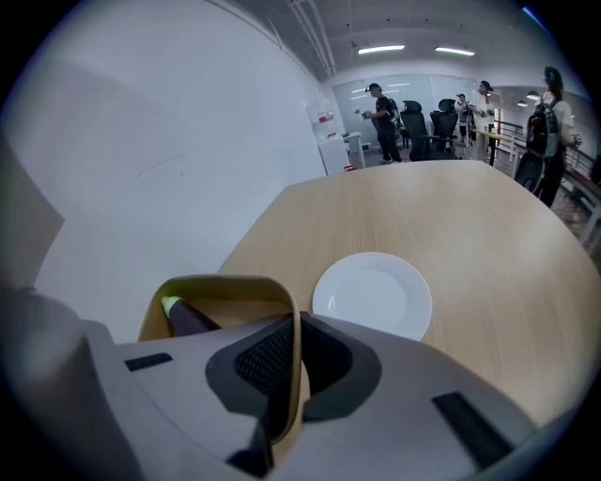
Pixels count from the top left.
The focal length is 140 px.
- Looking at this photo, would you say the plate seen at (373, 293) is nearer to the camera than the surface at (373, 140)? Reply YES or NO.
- YES
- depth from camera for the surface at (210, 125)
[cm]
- 33.0 cm
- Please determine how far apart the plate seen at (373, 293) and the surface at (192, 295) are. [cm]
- 23.3 cm
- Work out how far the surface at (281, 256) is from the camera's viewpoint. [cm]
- 31.9 cm
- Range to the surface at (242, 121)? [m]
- 0.453 m
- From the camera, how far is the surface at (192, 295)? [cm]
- 14.1 cm
